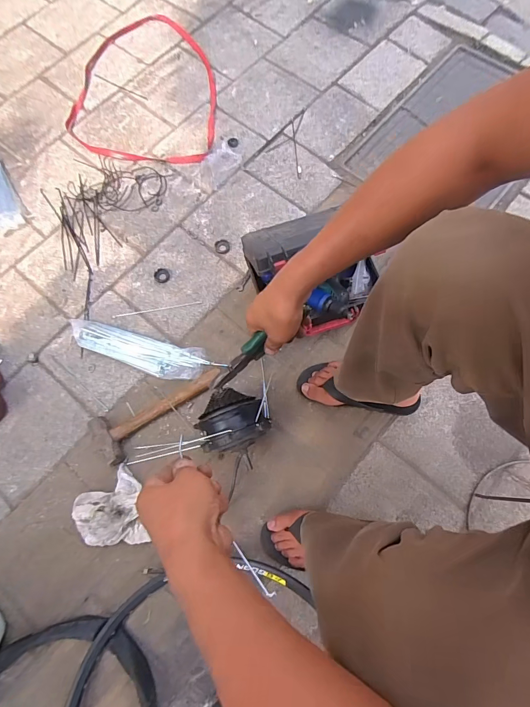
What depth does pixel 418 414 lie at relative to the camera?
0.77 metres

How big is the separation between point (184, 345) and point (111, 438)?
10.48 inches

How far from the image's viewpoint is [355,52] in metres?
1.15

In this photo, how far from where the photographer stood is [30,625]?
0.65m

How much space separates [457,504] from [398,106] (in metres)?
1.11

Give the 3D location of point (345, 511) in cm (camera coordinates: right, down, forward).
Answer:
(17.2, 34.1, 71.1)

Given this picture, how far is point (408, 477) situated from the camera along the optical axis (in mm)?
724

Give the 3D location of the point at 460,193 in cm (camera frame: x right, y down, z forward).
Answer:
(18.3, -14.6, 33.7)

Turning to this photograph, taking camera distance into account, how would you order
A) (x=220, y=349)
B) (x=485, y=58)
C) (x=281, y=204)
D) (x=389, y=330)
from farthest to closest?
(x=485, y=58) > (x=281, y=204) > (x=220, y=349) > (x=389, y=330)

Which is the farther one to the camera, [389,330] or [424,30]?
[424,30]

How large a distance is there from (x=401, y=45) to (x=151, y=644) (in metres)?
1.71

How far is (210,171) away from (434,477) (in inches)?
37.68

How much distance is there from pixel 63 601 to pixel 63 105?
4.244ft

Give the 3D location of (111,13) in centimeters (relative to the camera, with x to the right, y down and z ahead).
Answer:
(-47.7, -104.8, 124.0)

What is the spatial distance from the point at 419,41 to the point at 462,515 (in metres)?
1.38

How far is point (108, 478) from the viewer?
75.7 centimetres

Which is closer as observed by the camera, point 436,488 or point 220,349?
point 436,488

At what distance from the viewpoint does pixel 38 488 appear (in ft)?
2.47

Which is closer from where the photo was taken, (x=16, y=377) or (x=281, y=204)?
(x=16, y=377)

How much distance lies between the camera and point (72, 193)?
102.5cm

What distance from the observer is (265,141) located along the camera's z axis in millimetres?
1067

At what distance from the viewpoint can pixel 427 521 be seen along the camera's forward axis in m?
0.68

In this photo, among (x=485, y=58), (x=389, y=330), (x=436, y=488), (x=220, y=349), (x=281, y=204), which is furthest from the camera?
(x=485, y=58)
